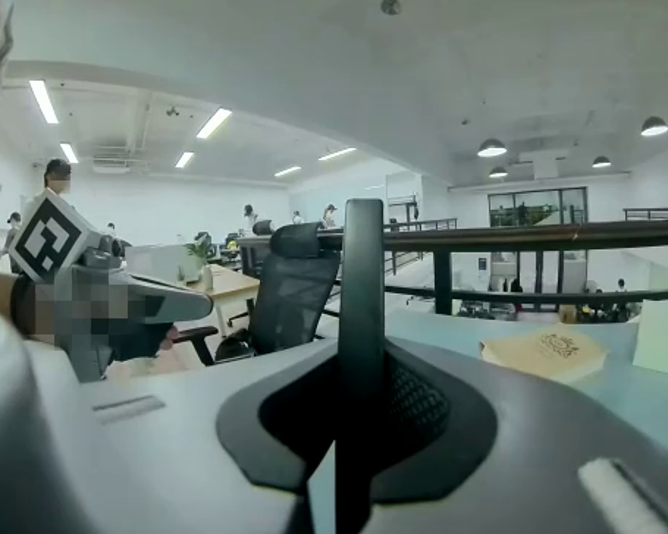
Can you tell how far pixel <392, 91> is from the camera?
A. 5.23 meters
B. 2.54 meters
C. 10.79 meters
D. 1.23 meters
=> B.
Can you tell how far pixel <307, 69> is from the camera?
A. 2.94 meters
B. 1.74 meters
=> B.
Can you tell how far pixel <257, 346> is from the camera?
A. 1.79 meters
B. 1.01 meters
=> B.
